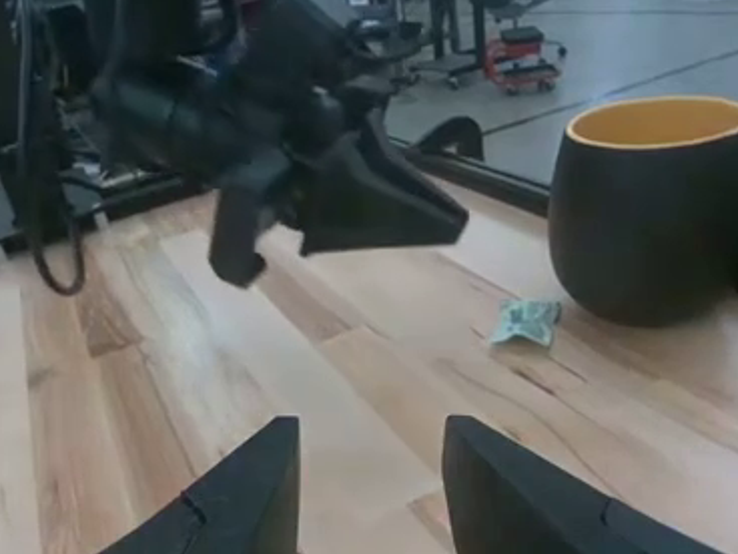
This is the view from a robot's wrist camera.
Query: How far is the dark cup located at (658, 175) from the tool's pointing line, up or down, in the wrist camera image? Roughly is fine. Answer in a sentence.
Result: From the hand camera's perspective, the dark cup located at (658, 175) is offset from the gripper centerline by 16 millimetres up.
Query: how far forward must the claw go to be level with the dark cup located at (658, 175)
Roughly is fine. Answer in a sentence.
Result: Along where the gripper points, the separation between its tips and the dark cup located at (658, 175) is 217 millimetres.
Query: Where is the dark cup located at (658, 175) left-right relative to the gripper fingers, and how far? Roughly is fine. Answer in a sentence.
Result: Measured sideways from the fingers, the position of the dark cup located at (658, 175) is 154 millimetres to the right.
